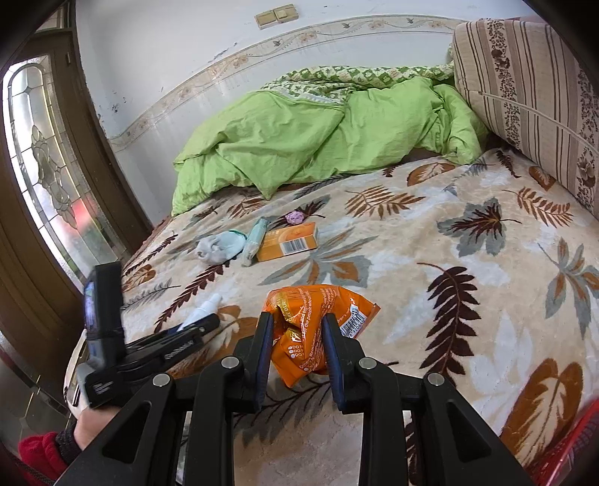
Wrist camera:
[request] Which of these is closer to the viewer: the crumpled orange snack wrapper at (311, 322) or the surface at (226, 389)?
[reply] the surface at (226, 389)
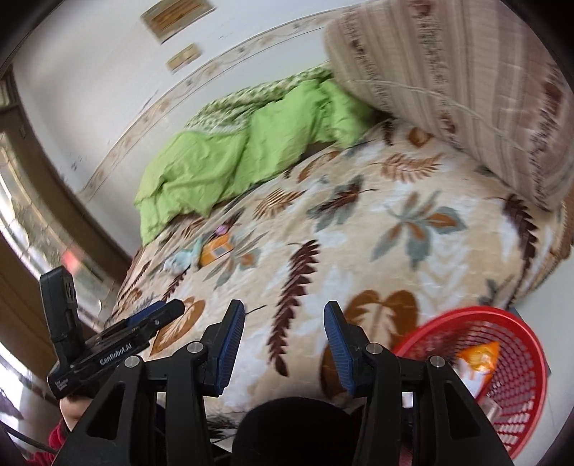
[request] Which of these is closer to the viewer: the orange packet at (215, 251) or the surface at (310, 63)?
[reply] the orange packet at (215, 251)
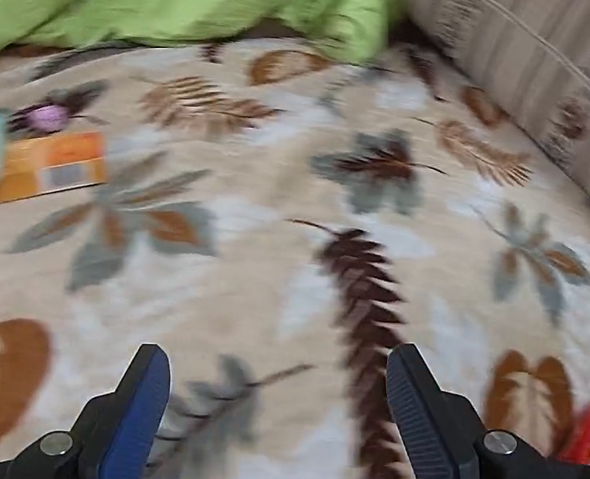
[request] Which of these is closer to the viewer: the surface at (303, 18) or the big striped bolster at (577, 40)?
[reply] the big striped bolster at (577, 40)
